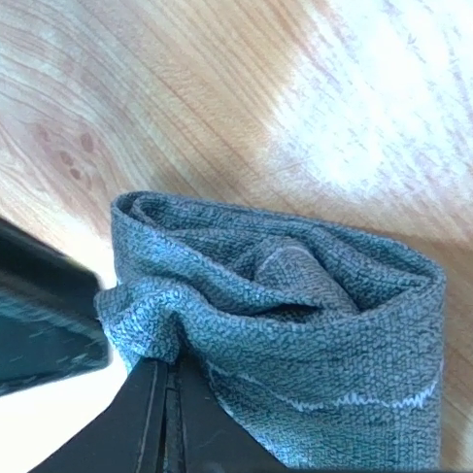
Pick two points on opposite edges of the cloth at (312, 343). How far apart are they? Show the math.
Real span ≈ 7.4 cm
Endpoints: (97, 307), (442, 366)
Span in pixels = √((442 − 97)² + (366 − 307)²) = 350 px
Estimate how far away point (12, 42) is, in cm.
18.2
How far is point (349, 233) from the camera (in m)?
0.133
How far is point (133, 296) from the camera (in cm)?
13.9
